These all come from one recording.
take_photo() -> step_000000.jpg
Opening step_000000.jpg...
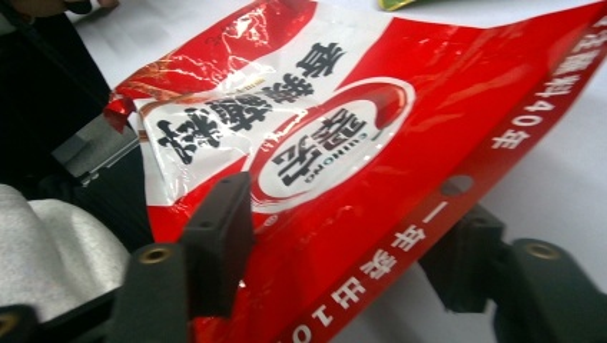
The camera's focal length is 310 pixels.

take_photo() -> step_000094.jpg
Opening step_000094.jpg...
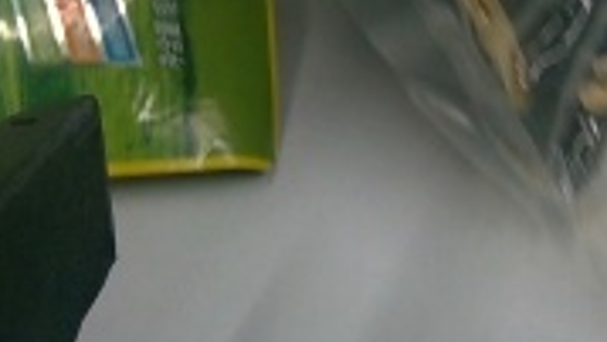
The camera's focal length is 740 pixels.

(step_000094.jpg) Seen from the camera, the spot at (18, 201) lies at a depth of 3 in.
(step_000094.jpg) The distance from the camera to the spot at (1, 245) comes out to 3 in.
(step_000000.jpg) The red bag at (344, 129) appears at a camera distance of 5 in.
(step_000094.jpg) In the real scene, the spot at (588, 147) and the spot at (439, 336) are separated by 2 in, point to point.
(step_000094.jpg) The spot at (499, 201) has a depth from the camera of 7 in.
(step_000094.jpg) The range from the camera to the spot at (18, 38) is 6 in.
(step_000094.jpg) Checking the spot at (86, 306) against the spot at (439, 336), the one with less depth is the spot at (86, 306).
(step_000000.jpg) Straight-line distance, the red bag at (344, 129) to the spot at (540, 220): 3 in.
